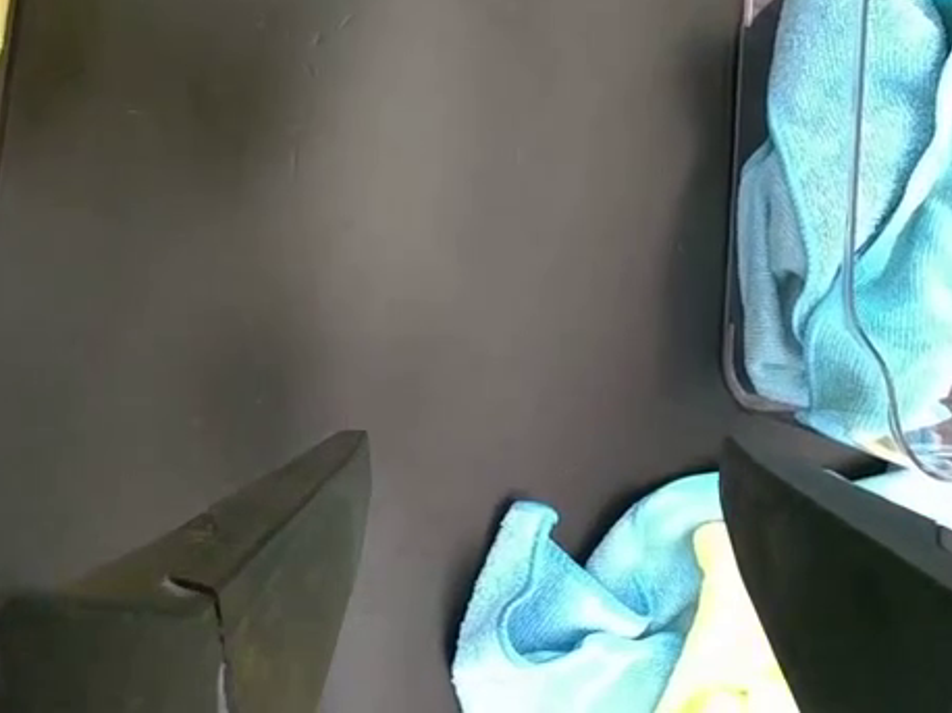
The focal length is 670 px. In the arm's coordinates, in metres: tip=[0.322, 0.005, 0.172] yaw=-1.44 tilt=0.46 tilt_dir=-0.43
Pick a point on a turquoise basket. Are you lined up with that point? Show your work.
Turquoise basket: pixel (903, 213)
Where the gripper would land: (406, 397)
Offset right in the image ≈ 0.192 m
Offset up in the image ≈ 0.076 m
Image right, in the arm's axes = (cos(yaw), sin(yaw)) = (cos(-1.44), sin(-1.44)) = (0.130, -0.991)
Image up, in the arm's axes = (-sin(yaw), cos(yaw)) = (0.991, 0.130)
Move = offset right × image right + offset up × image up = 0.192 × (0.130, -0.991) + 0.076 × (0.991, 0.130) = (0.100, -0.180) m
Target = tip + move = (0.322, 0.005) + (0.100, -0.180) = (0.422, -0.175) m
Distance to move = √(0.100² + (-0.180)²) = 0.206 m
Lined up (within 0.02 m)? 0.206 ≥ 0.02, so no
